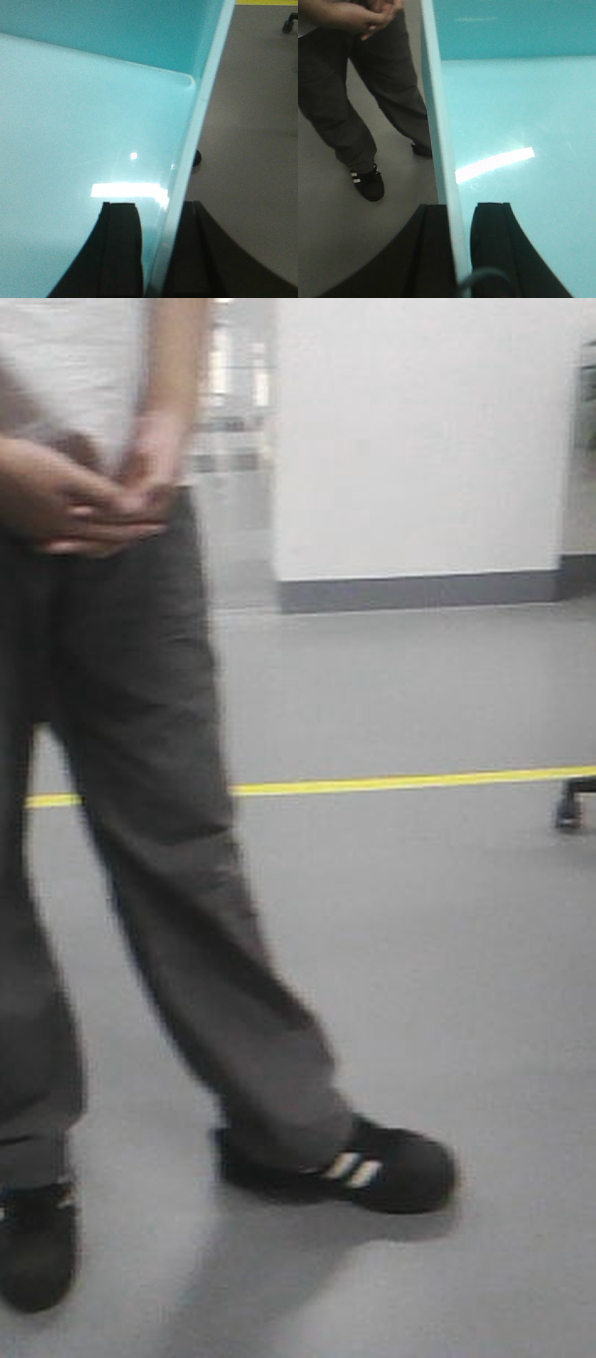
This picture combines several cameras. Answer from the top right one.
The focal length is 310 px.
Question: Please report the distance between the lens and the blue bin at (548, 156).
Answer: 8.7 in

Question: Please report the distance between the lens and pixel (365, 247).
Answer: 48.1 in

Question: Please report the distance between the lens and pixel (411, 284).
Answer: 3.0 in

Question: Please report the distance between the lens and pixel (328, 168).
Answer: 54.5 in

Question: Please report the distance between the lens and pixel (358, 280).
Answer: 2.9 in

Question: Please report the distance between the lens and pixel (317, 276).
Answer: 46.1 in

